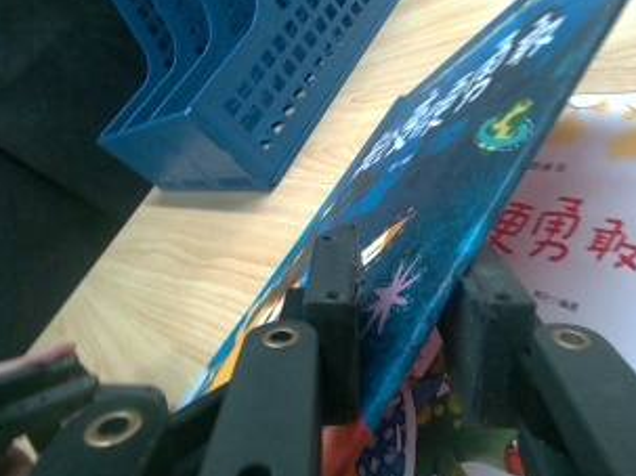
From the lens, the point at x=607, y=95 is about 20.2 cm away.
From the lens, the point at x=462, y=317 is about 7.9 cm away.
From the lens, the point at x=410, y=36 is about 37.7 cm away.
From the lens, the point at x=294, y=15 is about 37.5 cm away.
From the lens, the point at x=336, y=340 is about 7.5 cm away.
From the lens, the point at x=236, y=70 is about 34.8 cm away.
